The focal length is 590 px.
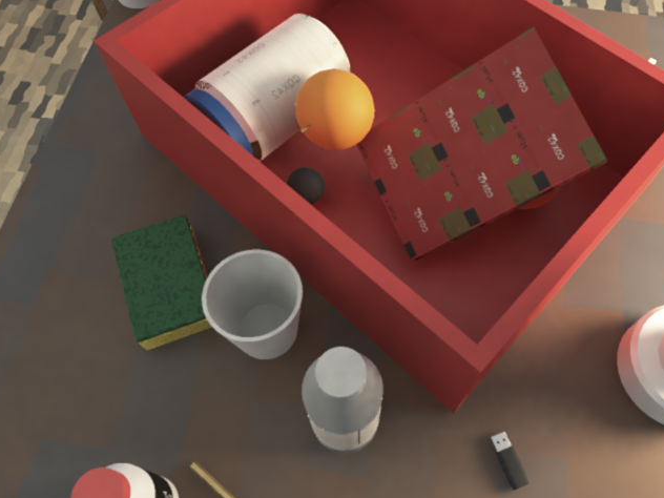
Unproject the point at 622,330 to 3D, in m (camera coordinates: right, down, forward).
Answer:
(0.247, 0.069, 0.490)

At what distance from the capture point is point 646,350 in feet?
1.461

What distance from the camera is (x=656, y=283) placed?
1.666 feet

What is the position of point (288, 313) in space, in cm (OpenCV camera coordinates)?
(-3.6, 5.5, 50.6)

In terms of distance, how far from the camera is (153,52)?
532 millimetres

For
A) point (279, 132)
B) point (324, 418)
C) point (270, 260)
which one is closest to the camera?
point (324, 418)

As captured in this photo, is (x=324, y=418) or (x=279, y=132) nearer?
(x=324, y=418)

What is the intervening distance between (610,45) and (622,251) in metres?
0.181

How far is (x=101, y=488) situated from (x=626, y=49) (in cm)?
50.1

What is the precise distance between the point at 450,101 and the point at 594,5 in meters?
1.567

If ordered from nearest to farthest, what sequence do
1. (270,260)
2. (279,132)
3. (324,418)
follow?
(324,418), (270,260), (279,132)

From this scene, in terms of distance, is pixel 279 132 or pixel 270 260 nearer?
pixel 270 260

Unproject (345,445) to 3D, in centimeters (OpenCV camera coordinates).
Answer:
(1.0, 14.0, 42.4)

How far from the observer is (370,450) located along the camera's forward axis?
0.456 metres

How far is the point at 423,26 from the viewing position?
627 mm

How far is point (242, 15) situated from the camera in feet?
1.903

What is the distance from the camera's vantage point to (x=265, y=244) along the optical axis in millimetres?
539

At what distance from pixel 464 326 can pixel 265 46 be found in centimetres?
30.0

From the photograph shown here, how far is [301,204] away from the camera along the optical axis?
0.419 metres

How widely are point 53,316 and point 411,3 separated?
1.501ft

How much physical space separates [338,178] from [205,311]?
0.202m

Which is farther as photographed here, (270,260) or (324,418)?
(270,260)

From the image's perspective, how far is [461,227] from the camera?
48.6 cm
